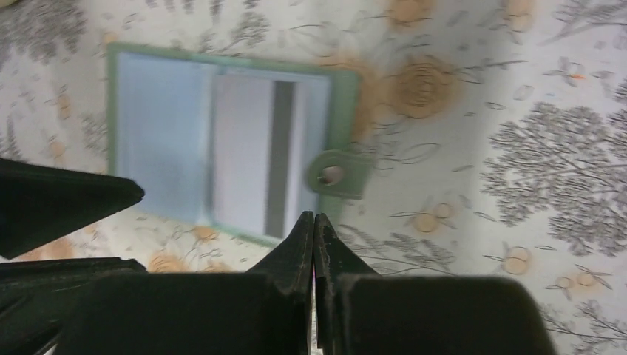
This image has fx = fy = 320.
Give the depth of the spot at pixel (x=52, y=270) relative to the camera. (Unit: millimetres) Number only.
111

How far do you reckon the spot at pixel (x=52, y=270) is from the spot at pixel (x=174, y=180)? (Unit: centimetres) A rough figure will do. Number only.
10

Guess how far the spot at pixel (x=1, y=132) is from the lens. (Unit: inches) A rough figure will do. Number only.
10

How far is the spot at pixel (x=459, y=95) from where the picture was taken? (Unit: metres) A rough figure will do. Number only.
0.15

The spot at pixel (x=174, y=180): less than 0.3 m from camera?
yes

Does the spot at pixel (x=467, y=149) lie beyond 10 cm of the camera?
yes

